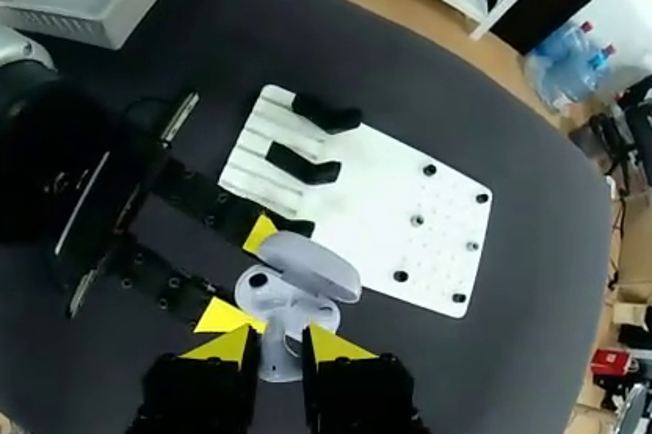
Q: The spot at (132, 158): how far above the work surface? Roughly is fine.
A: 7 inches
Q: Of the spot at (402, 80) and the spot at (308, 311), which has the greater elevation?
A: the spot at (308, 311)
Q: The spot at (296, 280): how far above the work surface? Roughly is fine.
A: 7 inches
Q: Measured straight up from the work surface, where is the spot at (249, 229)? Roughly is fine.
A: 6 inches
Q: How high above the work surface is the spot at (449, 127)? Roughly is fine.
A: 0 inches
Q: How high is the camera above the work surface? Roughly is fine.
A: 12 inches
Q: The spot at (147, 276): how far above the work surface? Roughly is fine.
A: 6 inches
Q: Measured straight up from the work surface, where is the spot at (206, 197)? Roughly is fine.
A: 6 inches
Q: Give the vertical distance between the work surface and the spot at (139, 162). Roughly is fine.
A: 7 inches
